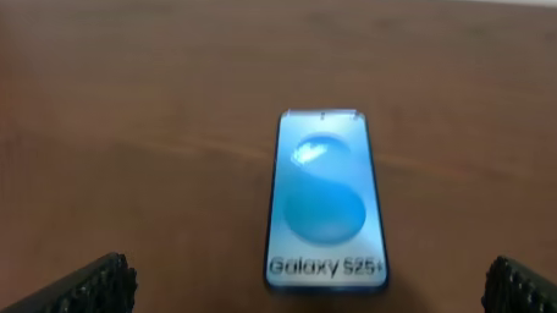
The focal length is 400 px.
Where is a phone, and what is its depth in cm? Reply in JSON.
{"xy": [325, 252], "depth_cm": 24.2}
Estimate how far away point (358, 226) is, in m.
0.257
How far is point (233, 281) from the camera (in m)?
0.235
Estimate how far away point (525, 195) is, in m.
0.294
